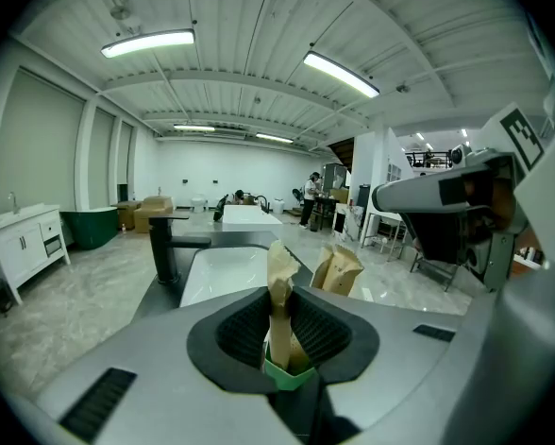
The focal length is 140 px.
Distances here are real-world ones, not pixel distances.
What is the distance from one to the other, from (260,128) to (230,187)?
2.389m

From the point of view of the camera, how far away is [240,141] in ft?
15.383

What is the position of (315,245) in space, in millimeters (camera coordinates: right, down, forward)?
(832, 497, 3039)

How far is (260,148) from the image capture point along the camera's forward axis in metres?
5.051

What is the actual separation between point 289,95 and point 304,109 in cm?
97.7

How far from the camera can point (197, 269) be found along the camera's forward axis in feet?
1.494

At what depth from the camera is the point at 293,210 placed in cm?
580.3

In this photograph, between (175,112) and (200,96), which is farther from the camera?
(175,112)

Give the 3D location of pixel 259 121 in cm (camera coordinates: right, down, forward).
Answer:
(-55.5, -302.4, 371.4)

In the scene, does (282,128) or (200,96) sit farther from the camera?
(282,128)

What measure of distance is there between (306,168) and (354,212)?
315.0 cm

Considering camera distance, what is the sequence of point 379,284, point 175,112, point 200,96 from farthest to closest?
point 175,112
point 200,96
point 379,284

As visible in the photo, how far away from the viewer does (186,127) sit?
332.4 centimetres

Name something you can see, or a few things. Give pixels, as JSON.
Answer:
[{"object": "paper-wrapped toothbrush", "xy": [281, 267]}]

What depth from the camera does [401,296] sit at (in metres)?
1.504

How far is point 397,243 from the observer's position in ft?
9.340

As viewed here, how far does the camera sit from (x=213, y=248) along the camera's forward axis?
58.4cm

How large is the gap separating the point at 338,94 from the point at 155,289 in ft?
11.896
